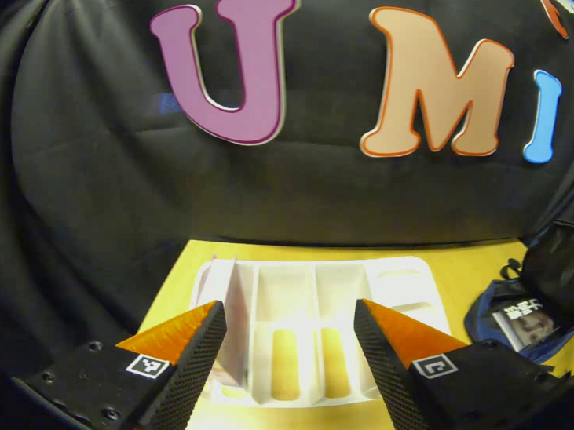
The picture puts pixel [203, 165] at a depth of 17.6 inches.
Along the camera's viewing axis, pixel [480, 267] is 21.3 inches out.
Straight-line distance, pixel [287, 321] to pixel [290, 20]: 22.6 inches.
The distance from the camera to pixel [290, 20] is 10.1 inches.
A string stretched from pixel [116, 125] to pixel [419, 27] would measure 22.0 inches.
